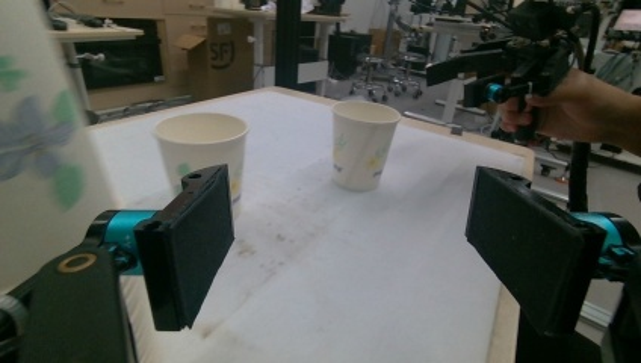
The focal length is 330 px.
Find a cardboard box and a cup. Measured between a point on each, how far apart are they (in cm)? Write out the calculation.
Cardboard box: pixel (221, 50), depth ~ 237.8 cm
Cup: pixel (362, 165), depth ~ 33.4 cm
Difference in the image plane ~ 119.6 cm
Depth difference = 237.8 - 33.4 = 204.4 cm
Straight-line distance = sqrt(difference in the image plane**2 + depth difference**2) = sqrt(119.6**2 + 204.4**2) = 236.8 cm
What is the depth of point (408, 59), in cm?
377.4
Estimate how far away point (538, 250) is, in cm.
7.1
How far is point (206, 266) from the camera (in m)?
0.081
